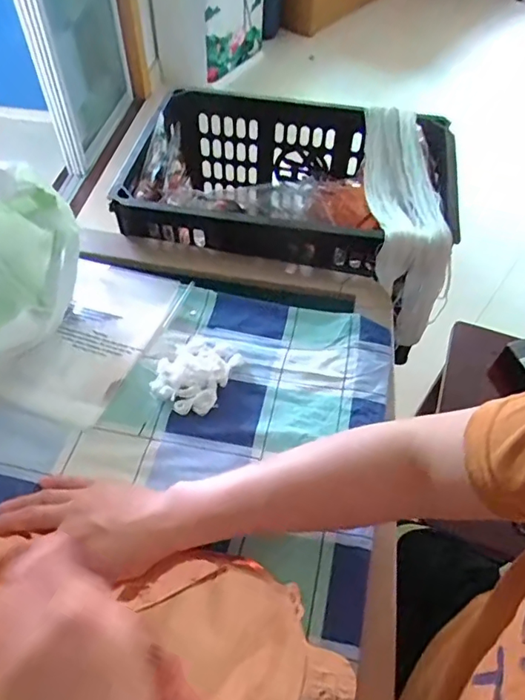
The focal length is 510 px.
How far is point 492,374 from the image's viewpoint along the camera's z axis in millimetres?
932

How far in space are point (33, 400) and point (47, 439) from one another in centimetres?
4.9

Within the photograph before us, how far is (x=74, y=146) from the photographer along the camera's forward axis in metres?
2.071

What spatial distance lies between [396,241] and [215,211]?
23.3 cm

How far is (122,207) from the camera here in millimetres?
654

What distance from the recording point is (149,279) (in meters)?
0.634

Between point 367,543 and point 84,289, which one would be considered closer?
point 367,543

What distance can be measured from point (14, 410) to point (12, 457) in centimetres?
5.2

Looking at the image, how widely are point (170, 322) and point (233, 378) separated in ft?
0.351

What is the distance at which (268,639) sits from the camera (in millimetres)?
393

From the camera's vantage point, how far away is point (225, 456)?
48.8 cm

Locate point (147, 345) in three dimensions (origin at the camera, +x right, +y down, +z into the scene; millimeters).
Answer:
(-126, -5, 563)

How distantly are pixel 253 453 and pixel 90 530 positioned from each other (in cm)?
16.3

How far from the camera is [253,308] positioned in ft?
2.018

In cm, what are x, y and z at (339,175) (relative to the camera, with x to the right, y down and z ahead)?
(13.2, -30.0, 88.0)

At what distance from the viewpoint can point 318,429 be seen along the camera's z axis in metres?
0.509

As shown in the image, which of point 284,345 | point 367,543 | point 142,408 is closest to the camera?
point 367,543

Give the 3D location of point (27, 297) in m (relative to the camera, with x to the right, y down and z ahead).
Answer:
(-0.273, -0.061, 0.595)

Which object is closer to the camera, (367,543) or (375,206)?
(367,543)

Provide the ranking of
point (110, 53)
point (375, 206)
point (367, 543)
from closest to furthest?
1. point (367, 543)
2. point (375, 206)
3. point (110, 53)

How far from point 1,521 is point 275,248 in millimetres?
450

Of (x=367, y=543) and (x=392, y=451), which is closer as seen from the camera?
(x=392, y=451)

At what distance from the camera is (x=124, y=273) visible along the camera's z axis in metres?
0.637
